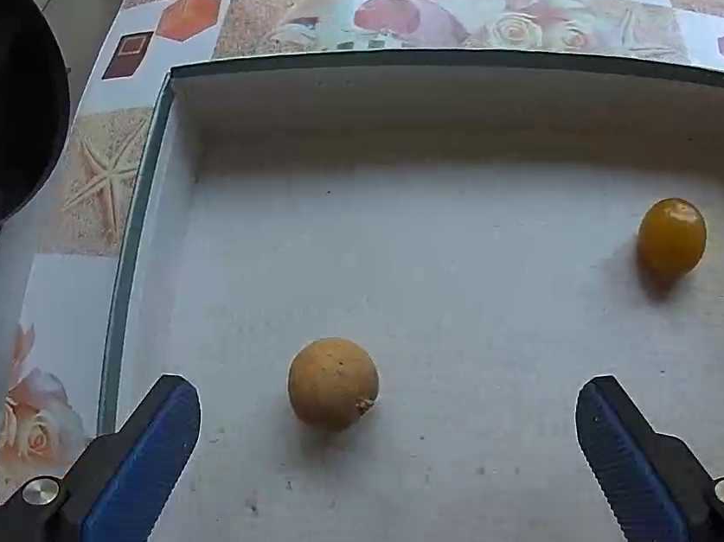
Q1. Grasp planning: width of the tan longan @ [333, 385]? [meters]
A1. Best guess: 0.024 meters.

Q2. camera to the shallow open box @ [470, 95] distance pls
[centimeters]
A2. Around 16.6 centimeters.

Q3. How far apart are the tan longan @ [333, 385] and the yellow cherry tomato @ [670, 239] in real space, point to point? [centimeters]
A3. Estimated: 10.5 centimeters.

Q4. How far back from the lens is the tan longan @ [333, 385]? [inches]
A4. I'd estimate 5.0 inches.

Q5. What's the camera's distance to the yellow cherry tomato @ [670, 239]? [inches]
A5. Depth: 5.6 inches.

